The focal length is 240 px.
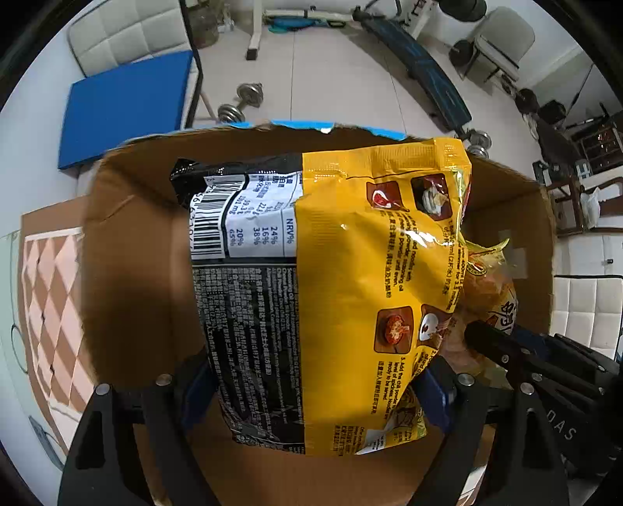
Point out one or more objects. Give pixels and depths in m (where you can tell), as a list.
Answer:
- blue mat [125,113]
- biscuit bag [490,287]
- open cardboard box [129,248]: 0.127 m
- yellow-and-black instant noodle packet [350,296]: 0.069 m
- pale tiled floor [330,78]: 0.993 m

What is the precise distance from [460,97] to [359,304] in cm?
157.4

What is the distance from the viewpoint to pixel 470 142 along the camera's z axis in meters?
1.062

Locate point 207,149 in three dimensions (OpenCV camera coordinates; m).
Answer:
(-0.056, -0.060, 0.107)

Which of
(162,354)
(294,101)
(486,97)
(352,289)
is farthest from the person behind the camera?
(486,97)

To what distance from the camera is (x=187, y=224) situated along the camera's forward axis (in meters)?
0.191

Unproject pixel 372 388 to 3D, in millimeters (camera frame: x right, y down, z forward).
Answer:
(20, 44, 74)

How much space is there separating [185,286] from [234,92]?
1.179m

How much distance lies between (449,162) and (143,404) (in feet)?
0.439

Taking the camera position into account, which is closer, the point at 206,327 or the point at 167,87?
the point at 206,327

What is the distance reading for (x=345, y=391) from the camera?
7.5 cm

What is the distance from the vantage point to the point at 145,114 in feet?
1.299

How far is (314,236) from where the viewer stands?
6.6cm

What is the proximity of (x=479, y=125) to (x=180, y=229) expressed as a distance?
5.840 ft

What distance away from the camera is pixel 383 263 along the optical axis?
0.222 feet

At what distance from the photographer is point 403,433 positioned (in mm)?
85

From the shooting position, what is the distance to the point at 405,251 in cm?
6.7

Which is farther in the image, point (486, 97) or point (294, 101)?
point (486, 97)
